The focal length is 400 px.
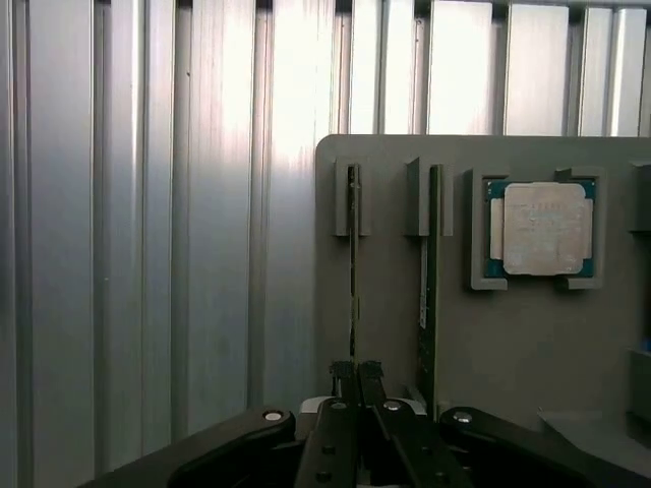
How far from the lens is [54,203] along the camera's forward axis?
0.199m

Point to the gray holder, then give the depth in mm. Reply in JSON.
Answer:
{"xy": [385, 301], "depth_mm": 199}

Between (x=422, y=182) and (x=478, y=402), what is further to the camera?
(x=478, y=402)

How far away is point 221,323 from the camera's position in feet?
0.668

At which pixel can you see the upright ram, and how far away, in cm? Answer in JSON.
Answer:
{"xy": [353, 235], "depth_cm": 18.8}

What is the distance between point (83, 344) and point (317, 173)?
14.7 centimetres

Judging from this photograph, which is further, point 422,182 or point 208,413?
point 208,413

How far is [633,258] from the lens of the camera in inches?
7.91

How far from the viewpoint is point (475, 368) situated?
0.202 meters

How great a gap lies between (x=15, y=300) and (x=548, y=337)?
271 millimetres

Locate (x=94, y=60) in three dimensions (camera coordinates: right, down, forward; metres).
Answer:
(-0.115, -0.094, 0.197)

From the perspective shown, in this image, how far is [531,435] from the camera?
0.295 feet

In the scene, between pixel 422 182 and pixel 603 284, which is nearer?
pixel 422 182

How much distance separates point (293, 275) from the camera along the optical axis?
20.3cm

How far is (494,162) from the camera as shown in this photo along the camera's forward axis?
198 mm

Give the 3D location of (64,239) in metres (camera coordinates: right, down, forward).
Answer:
(-0.131, -0.005, 0.200)

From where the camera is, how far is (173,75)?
0.654 ft

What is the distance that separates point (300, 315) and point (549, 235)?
126mm

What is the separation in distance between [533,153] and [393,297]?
0.101 metres
